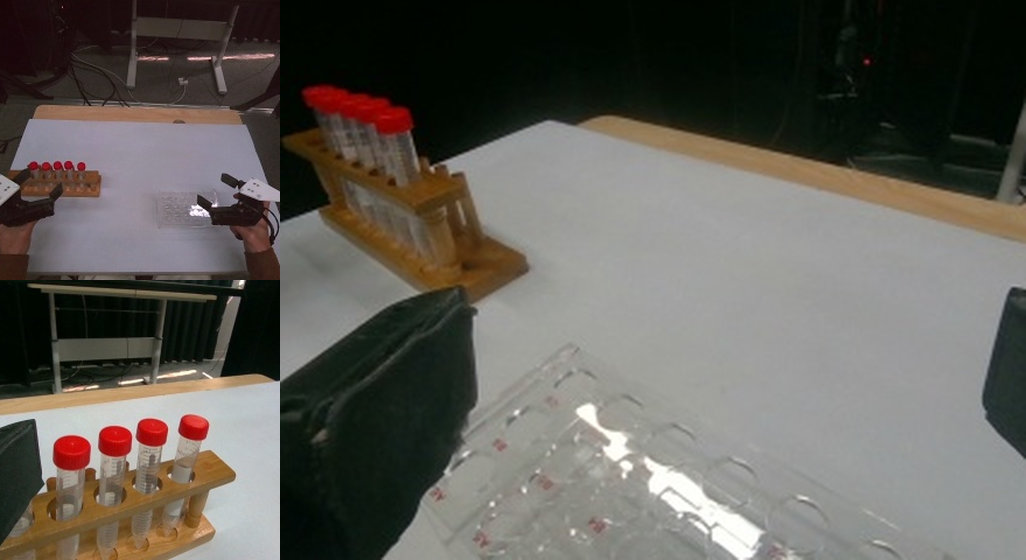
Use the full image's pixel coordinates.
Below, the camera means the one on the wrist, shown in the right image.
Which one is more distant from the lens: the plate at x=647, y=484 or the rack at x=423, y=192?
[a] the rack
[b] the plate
[a]

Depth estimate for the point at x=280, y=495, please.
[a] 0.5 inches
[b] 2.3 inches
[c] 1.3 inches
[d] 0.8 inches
[b]

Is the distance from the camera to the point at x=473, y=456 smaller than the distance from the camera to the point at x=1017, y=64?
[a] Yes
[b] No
[a]

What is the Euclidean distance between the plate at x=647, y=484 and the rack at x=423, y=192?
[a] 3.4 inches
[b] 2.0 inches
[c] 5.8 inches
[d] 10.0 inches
[d]

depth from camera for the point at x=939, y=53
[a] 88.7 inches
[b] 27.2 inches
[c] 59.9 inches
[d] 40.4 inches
[c]

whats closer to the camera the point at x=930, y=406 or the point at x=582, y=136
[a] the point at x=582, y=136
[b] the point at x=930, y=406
[b]

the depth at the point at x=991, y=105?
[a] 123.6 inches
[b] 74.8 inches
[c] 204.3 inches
[b]

